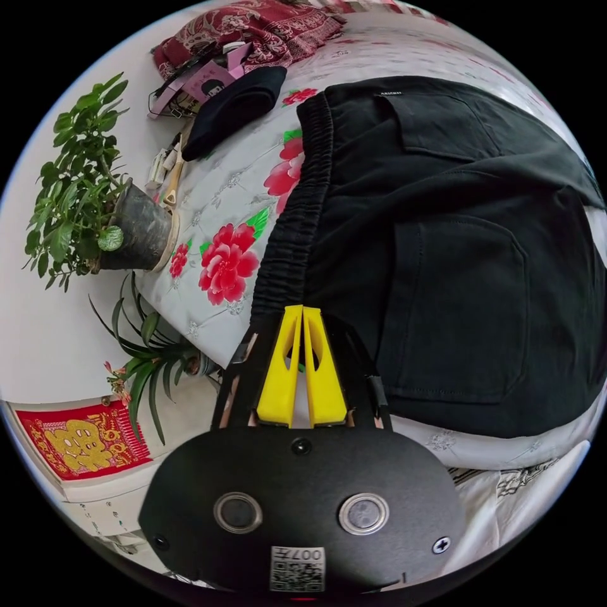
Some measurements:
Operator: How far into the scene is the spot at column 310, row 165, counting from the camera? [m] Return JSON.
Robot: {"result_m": 0.167}
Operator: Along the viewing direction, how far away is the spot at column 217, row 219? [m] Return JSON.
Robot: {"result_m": 0.230}
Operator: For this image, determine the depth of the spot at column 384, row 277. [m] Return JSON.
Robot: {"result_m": 0.138}
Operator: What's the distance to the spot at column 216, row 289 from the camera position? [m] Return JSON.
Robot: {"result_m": 0.214}
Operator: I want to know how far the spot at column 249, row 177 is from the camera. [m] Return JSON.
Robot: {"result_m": 0.206}
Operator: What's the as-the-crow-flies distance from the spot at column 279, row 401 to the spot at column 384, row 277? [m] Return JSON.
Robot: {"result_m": 0.122}
